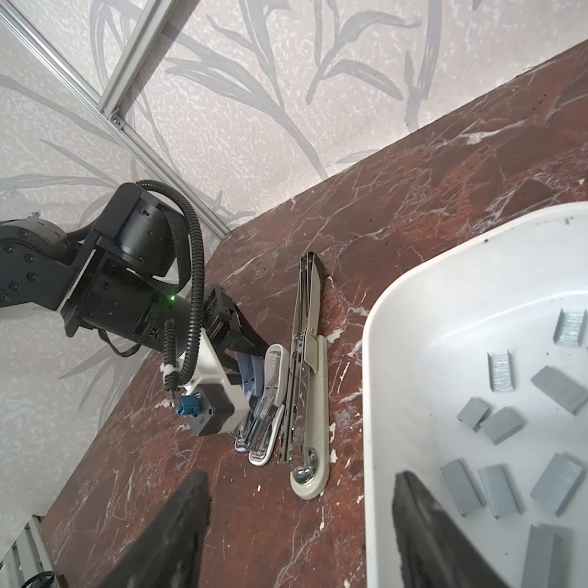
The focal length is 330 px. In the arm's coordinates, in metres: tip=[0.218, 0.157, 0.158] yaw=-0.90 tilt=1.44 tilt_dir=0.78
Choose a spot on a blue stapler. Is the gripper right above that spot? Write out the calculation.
Blue stapler: at (247, 371)
Going straight down, the gripper lands: below the image
Error right in the image ≈ -0.170 m
Error up in the image ≈ 0.218 m
Image right, in the arm's axes = (cos(yaw), sin(yaw)) = (cos(-0.90), sin(-0.90)) = (0.622, -0.783)
Image up, in the arm's axes = (-sin(yaw), cos(yaw)) = (0.783, 0.622)
Move = error right · image right + error up · image up = -0.170 · (0.622, -0.783) + 0.218 · (0.783, 0.622) = (0.065, 0.269) m
New position = tip + move = (0.218, 0.157) + (0.065, 0.269) = (0.283, 0.426) m
Length of the move = √(0.065² + 0.269²) = 0.277 m
Lined up (within 0.02 m)? 0.277 ≥ 0.02, so no
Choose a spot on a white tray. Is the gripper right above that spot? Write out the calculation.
White tray: at (398, 315)
Going straight down, the gripper lands: below the image
Error right in the image ≈ 0.021 m
Error up in the image ≈ 0.148 m
Image right, in the arm's axes = (cos(yaw), sin(yaw)) = (cos(-0.90), sin(-0.90)) = (0.622, -0.783)
Image up, in the arm's axes = (-sin(yaw), cos(yaw)) = (0.783, 0.622)
Move = error right · image right + error up · image up = 0.021 · (0.622, -0.783) + 0.148 · (0.783, 0.622) = (0.129, 0.076) m
New position = tip + move = (0.218, 0.157) + (0.129, 0.076) = (0.347, 0.233) m
Length of the move = √(0.129² + 0.076²) = 0.150 m
Lined up (within 0.02 m)? 0.150 ≥ 0.02, so no
